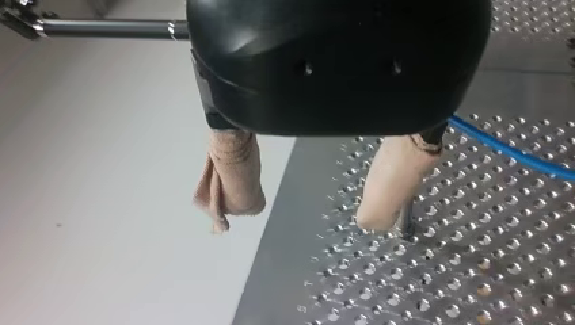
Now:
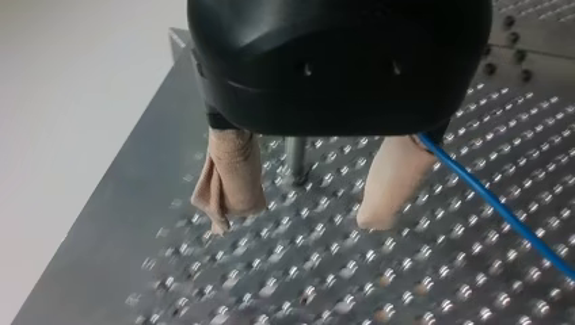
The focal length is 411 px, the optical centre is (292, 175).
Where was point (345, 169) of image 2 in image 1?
[447, 220]
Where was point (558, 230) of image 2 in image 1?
out of view
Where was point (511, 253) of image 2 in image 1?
out of view
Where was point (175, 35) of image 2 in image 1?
hidden
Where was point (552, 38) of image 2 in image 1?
out of view
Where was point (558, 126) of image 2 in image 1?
out of view
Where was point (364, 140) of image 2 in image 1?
[461, 192]
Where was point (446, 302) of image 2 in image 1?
out of view
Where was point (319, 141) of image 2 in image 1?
[421, 196]
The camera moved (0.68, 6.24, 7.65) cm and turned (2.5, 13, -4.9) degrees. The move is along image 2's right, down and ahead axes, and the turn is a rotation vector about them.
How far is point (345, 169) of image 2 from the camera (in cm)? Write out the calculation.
Same point in image 1: (447, 220)
Lens distortion: small
With the camera's turn undone = (447, 220) rotated by (-2.5, -13, 4.9) degrees = (343, 244)
Parallax in y = 244 − 169 = 75 px
Pixels from centre = 244 − 175 = 69 px
Depth = (focal length × move down − pixels from centre × move ahead) / parallax = (411 × 6.24 − 69 × 7.65) / 75 = (2564.64 − 527.85) / 75 = 2036.79 / 75 = 27.2 cm
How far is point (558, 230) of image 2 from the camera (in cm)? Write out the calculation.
Same point in image 1: out of view, so can't triangulate
Depth by eye ≈ 25.0 cm
